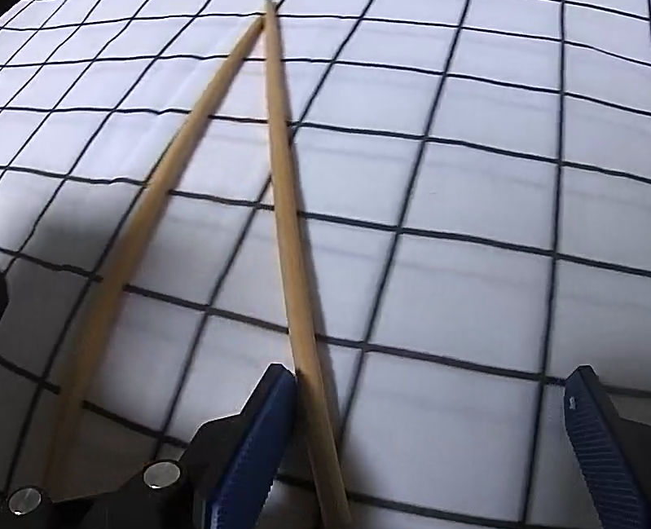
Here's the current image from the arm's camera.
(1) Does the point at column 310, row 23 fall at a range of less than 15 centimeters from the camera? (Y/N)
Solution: N
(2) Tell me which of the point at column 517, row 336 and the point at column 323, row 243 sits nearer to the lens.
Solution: point at column 517, row 336
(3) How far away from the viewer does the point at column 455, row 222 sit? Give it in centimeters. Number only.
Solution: 14.6
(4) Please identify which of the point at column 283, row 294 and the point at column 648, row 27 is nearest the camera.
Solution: point at column 283, row 294
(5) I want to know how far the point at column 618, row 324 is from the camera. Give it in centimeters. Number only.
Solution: 12.0
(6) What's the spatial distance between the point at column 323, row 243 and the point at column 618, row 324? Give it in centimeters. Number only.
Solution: 8.8
